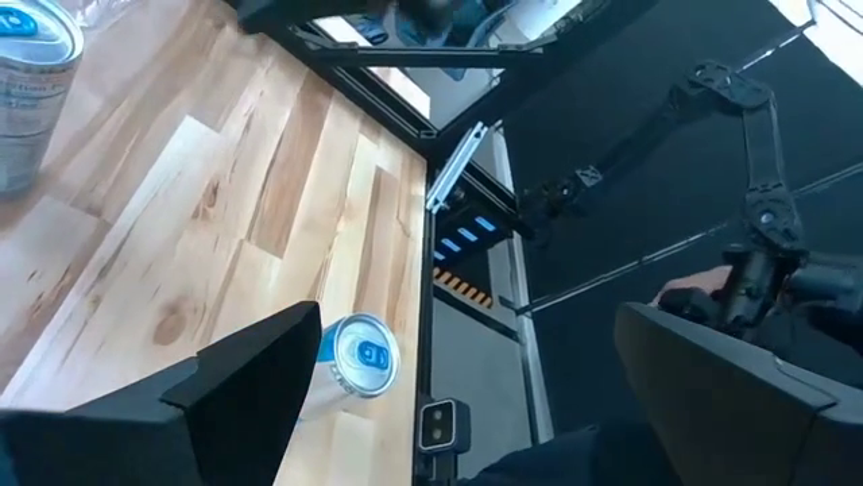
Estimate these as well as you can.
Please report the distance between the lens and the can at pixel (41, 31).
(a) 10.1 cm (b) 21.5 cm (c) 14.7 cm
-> (b) 21.5 cm
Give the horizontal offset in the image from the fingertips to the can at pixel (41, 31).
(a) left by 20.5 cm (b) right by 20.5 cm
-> (a) left by 20.5 cm
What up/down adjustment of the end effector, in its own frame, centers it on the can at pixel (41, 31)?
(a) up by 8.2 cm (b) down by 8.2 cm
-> (a) up by 8.2 cm
